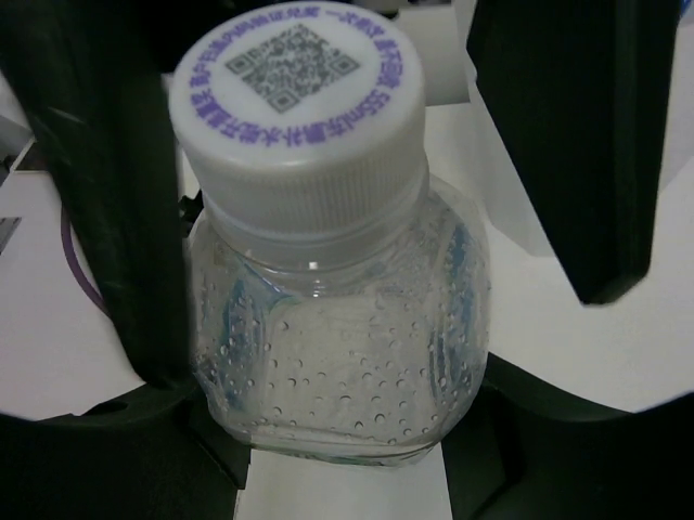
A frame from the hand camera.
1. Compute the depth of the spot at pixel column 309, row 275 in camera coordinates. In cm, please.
7.7 cm
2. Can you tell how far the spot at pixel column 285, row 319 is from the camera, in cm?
8.3 cm
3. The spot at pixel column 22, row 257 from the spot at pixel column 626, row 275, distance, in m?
0.818 m
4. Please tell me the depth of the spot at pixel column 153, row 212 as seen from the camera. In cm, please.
6.5 cm
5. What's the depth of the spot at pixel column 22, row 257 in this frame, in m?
0.660 m
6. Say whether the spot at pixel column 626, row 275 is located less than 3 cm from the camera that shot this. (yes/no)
no
